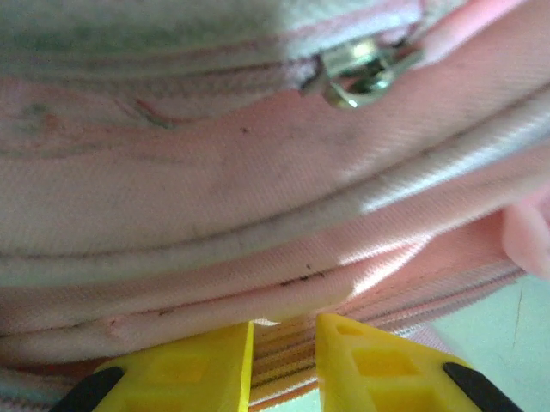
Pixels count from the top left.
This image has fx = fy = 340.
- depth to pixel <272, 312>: 8 cm.
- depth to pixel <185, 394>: 6 cm.
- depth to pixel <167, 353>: 7 cm.
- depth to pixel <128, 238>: 7 cm.
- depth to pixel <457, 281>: 11 cm.
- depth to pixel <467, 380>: 6 cm.
